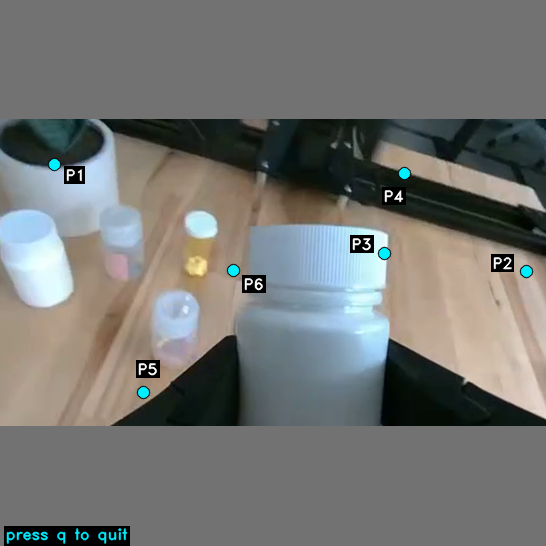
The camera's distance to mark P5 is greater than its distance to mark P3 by 18 cm.
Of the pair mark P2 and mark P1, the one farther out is mark P2.
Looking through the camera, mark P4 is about 53 cm away.
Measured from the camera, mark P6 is 37 cm away.
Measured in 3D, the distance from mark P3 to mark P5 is 24 cm.
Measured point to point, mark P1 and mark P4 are 43 cm apart.
